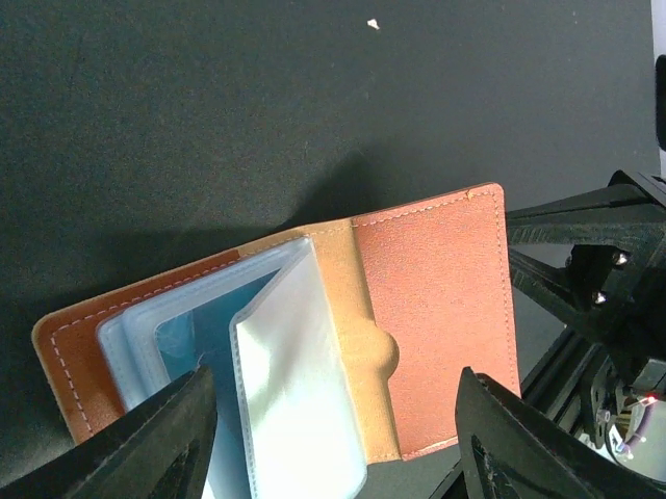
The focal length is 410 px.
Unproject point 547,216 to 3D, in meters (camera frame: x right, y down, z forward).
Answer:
(0.096, -0.016, 0.183)

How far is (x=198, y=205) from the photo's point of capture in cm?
12.3

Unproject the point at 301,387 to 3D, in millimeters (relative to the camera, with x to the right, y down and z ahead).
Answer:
(-10, 40, 122)

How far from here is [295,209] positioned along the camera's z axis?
146 mm

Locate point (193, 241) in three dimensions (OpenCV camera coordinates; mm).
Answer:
(-42, -3, 122)

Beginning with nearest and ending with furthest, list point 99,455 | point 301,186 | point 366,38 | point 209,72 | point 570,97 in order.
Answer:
point 99,455, point 209,72, point 301,186, point 366,38, point 570,97

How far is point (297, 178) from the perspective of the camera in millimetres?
146

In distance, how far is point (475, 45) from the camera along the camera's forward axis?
223mm

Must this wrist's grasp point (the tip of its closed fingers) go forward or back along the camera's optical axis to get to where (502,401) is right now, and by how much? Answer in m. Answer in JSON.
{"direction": "back", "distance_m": 0.021}

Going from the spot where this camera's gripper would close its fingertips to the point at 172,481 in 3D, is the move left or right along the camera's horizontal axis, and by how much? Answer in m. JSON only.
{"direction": "left", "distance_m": 0.032}

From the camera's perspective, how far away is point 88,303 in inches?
3.98

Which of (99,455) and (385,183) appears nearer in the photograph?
(99,455)

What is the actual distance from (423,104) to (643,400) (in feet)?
1.431

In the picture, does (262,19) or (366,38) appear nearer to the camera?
(262,19)

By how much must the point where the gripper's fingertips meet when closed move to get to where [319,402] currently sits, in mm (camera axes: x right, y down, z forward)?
(-5, 15, 36)

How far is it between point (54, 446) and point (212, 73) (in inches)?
4.36

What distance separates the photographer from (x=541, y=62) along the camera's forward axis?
11.01 inches

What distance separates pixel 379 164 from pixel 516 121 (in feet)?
0.441

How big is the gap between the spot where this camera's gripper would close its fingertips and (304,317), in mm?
37

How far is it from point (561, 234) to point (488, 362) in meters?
0.065

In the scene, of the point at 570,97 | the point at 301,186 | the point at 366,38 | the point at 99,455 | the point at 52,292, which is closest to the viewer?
the point at 99,455

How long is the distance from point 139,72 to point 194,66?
1.6cm

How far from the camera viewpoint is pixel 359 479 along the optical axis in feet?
0.494

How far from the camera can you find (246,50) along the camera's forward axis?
13.2cm

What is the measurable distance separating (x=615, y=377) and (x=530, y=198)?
0.712 ft

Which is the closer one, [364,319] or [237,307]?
[237,307]

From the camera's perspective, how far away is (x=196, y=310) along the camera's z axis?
0.356ft
